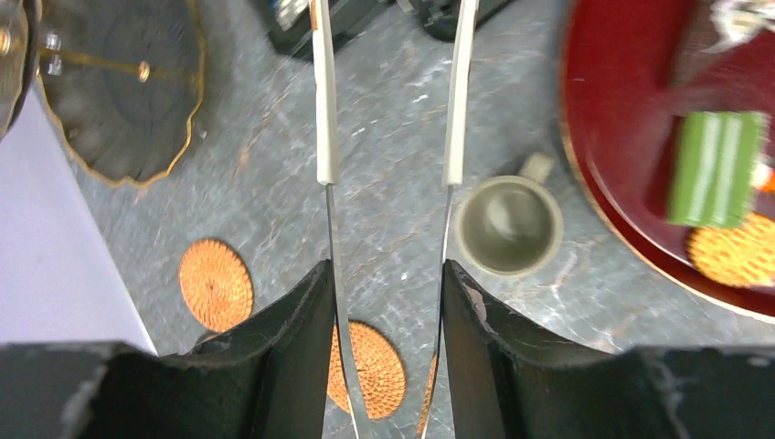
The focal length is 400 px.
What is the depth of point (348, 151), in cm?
34.7
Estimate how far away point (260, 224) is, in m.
0.40
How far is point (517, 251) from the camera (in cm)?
28.1
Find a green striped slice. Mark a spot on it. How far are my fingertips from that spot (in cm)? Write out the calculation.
Where the fingertips would meet: at (388, 270), depth: about 14.9 cm
Green striped slice: at (722, 137), depth: about 21.9 cm
Forward = object depth - fingertip depth = 21.9 - 14.9 = 7.0 cm
Right of the fingertips: about 18.6 cm
Down from the fingertips: about -6.5 cm
Distance = sqrt(forward^2 + right^2 + down^2) = sqrt(7.0^2 + 18.6^2 + (-6.5)^2) = 20.9 cm
